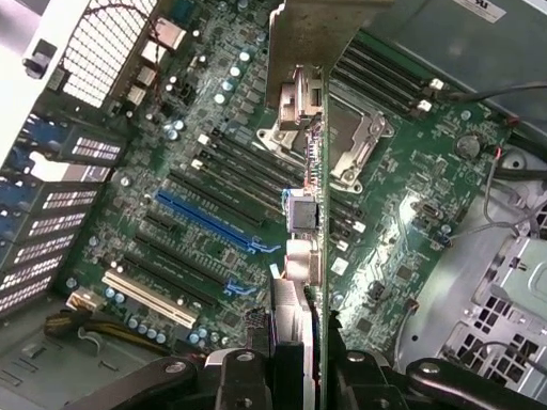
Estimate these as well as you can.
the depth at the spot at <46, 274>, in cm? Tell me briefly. In this image, the depth of the spot at <46, 274> is roughly 33.3 centimetres.
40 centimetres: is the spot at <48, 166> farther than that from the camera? no
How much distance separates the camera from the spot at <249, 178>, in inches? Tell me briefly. In camera coordinates, the spot at <249, 178> has a depth of 14.2 inches.
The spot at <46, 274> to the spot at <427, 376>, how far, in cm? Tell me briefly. The spot at <46, 274> and the spot at <427, 376> sit about 31.9 centimetres from each other.
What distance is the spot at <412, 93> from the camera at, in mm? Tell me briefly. Measured from the camera, the spot at <412, 93> is 361 millimetres away.
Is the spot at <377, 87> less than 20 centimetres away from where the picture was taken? no
